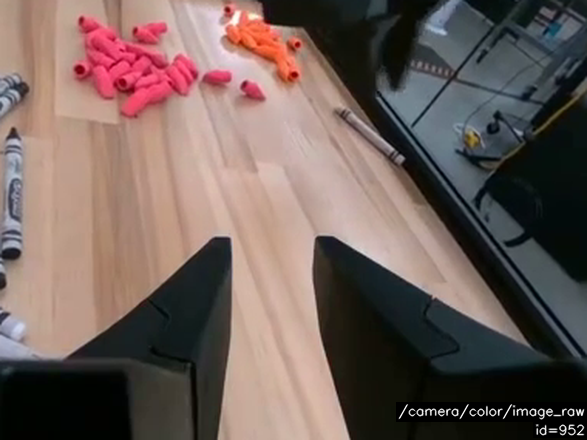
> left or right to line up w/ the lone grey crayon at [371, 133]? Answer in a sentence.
Relative to the gripper, the lone grey crayon at [371, 133] is on the right.
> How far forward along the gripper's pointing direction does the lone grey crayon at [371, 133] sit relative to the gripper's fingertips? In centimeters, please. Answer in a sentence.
Along the tool axis, the lone grey crayon at [371, 133] sits beyond the tool tip by 33.7 centimeters.
